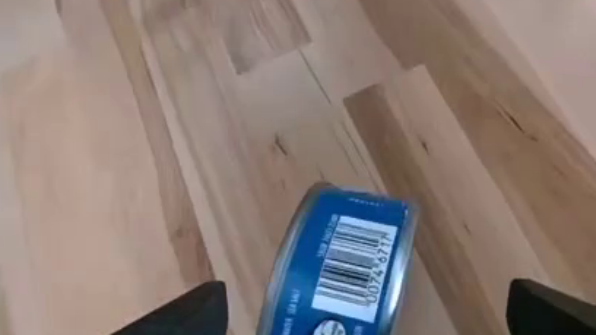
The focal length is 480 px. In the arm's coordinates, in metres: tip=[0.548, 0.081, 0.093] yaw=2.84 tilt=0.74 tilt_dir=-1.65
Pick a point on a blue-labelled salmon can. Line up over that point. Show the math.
Blue-labelled salmon can: pixel (330, 307)
Where the gripper would land: (379, 307)
Gap right in the image ≈ -0.012 m
Gap up in the image ≈ 0.001 m
Image right, in the arm's axes = (cos(yaw), sin(yaw)) = (cos(2.84), sin(2.84)) = (-0.955, 0.297)
Image up, in the arm's axes = (-sin(yaw), cos(yaw)) = (-0.297, -0.955)
Move = gap right × image right + gap up × image up = -0.012 × (-0.955, 0.297) + 0.001 × (-0.297, -0.955) = (0.011, -0.005) m
Goal = tip + move = (0.548, 0.081) + (0.011, -0.005) = (0.559, 0.076) m
Length of the move = √(0.011² + (-0.005)²) = 0.012 m
Lined up before the move (within 0.02 m)? 0.012 < 0.02, so yes
